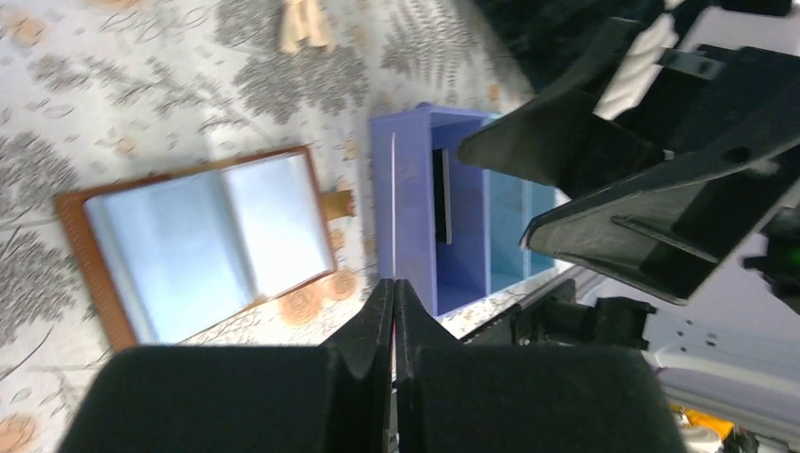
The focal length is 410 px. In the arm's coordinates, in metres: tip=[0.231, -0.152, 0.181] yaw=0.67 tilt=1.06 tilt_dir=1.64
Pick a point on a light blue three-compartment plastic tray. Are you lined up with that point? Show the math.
Light blue three-compartment plastic tray: at (406, 208)
Going straight down, the gripper lands at: (222, 246)
Error right in the image: about 0.138 m
Error up in the image: about 0.025 m
Image right, in the arm's axes = (cos(yaw), sin(yaw)) = (cos(0.67), sin(0.67)) = (0.784, 0.621)
Image up, in the arm's axes = (-sin(yaw), cos(yaw)) = (-0.621, 0.784)
Move = error right * image right + error up * image up = 0.138 * (0.784, 0.621) + 0.025 * (-0.621, 0.784) = (0.093, 0.105) m
New position = tip + move = (0.231, -0.152) + (0.093, 0.105) = (0.324, -0.047) m
Distance to move = sqrt(0.093^2 + 0.105^2) = 0.140 m
Lined up (within 0.02 m)? 0.140 >= 0.02, so no
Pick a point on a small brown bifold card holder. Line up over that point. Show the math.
Small brown bifold card holder: at (197, 244)
Going straight down, the gripper lands at: (222, 246)
Error right in the image: about -0.015 m
Error up in the image: about 0.003 m
Image right, in the arm's axes = (cos(yaw), sin(yaw)) = (cos(0.67), sin(0.67)) = (0.784, 0.621)
Image up, in the arm's axes = (-sin(yaw), cos(yaw)) = (-0.621, 0.784)
Move = error right * image right + error up * image up = -0.015 * (0.784, 0.621) + 0.003 * (-0.621, 0.784) = (-0.014, -0.007) m
New position = tip + move = (0.231, -0.152) + (-0.014, -0.007) = (0.217, -0.159) m
Distance to move = sqrt((-0.014)^2 + (-0.007)^2) = 0.016 m
Lined up already (within 0.02 m)? 0.016 < 0.02, so yes
